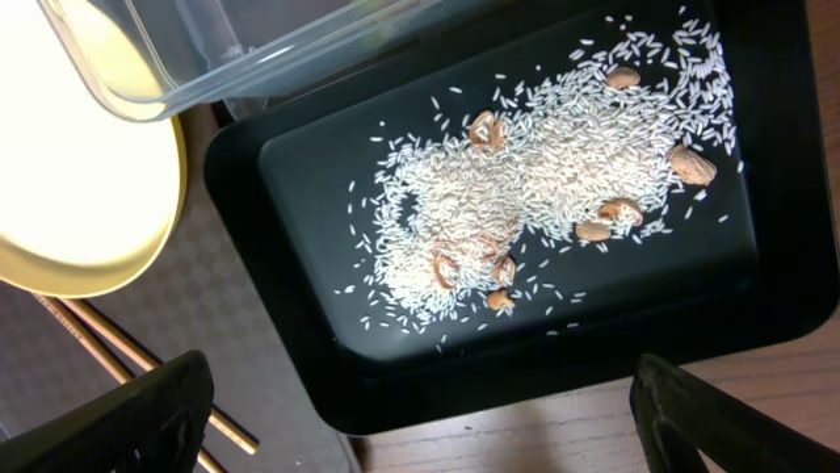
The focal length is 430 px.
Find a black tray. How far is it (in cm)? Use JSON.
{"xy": [722, 289], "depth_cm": 23.8}
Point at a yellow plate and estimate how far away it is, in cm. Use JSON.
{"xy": [92, 166], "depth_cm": 26.2}
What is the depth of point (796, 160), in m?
0.192
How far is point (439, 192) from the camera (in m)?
0.239
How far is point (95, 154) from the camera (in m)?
0.259
